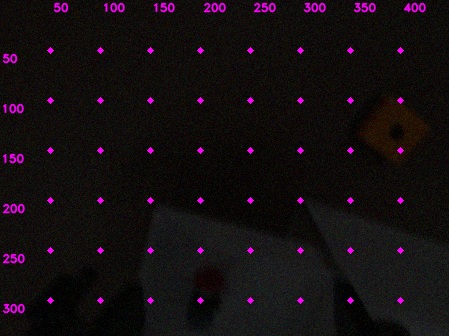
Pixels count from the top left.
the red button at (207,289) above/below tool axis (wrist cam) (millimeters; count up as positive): -115
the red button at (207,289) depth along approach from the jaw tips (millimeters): 225
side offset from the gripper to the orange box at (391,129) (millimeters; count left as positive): -210
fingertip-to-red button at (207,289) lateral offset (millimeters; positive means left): 53
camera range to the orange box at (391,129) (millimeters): 480
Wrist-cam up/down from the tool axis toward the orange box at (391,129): up
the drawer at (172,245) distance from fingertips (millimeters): 264
